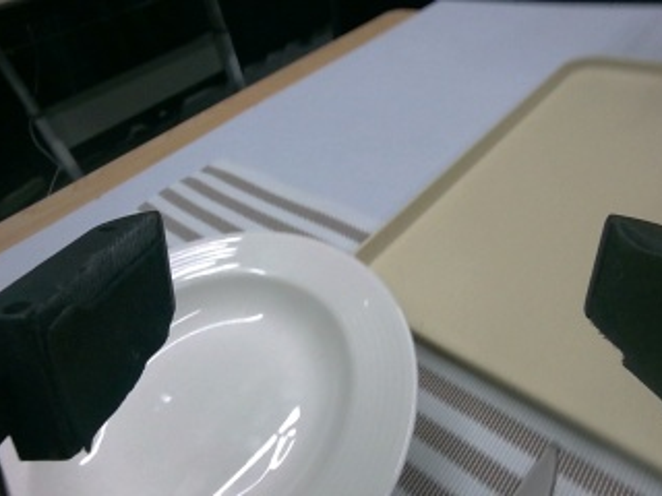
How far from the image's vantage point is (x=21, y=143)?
146.1cm

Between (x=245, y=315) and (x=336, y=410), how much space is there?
9.0cm

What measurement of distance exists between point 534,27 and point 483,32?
6.7 centimetres

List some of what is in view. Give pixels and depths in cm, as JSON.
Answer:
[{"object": "plate", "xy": [272, 362], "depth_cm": 24.4}]

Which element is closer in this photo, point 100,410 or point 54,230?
point 100,410

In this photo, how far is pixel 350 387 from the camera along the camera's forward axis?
0.20m

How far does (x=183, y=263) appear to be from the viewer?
285 millimetres

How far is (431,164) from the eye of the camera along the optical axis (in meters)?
0.38

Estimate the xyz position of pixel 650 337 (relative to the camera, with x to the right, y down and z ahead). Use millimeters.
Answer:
(55, 15, 74)

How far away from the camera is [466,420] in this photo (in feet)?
0.68

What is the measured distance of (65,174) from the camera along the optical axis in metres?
1.57

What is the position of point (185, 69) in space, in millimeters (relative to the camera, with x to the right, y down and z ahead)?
(-512, -630, 1598)

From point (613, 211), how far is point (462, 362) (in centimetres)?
16.5

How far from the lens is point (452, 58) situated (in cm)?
55.1

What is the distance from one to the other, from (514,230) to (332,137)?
0.695 ft

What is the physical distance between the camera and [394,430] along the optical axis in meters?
0.18

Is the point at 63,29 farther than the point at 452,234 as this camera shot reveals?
Yes

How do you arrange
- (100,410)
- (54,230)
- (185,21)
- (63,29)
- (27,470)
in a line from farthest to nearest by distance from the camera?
(185,21)
(63,29)
(54,230)
(27,470)
(100,410)
